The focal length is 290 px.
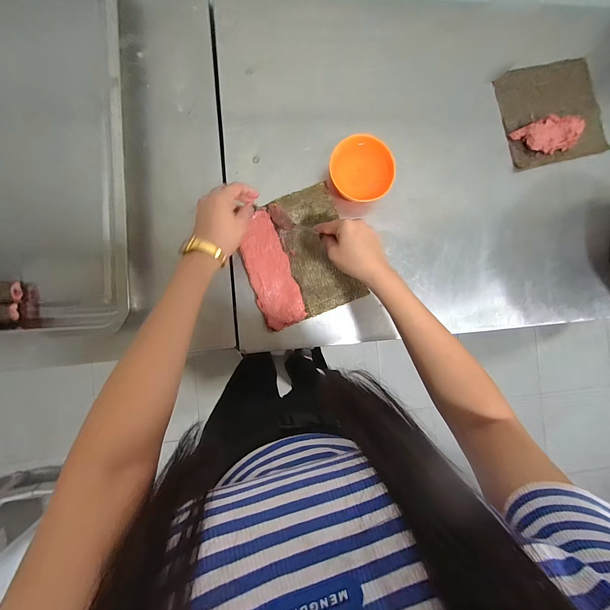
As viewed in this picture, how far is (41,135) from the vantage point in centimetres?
50.6

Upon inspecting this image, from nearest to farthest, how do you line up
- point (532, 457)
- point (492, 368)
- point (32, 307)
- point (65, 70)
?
point (532, 457), point (32, 307), point (65, 70), point (492, 368)

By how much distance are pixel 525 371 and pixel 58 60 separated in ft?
6.153

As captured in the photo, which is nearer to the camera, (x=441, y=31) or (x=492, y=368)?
(x=441, y=31)

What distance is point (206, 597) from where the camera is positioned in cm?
14.9

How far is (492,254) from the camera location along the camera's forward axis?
1.726 feet

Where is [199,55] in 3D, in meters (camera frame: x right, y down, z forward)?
(-0.172, -0.407, 0.471)

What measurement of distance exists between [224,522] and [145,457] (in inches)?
4.63

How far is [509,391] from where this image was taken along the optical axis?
141.1cm

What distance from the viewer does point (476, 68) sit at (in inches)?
20.61

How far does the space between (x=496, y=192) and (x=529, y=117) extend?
0.149 meters

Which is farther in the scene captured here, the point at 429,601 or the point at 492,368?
the point at 492,368

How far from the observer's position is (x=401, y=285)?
37.0 cm

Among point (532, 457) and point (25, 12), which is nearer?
point (532, 457)

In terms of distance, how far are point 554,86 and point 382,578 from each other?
2.536 feet

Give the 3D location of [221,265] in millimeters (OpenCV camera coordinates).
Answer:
(-98, -48, 350)

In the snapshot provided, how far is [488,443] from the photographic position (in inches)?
11.37

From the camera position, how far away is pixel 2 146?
48.0cm

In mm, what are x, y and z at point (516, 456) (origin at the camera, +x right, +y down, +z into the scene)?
(195, 138, 272)

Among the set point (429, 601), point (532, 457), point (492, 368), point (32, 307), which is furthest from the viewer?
point (492, 368)

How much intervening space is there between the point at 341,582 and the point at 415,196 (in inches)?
20.47

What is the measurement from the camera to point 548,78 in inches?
20.38

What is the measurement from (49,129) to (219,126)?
0.309 m
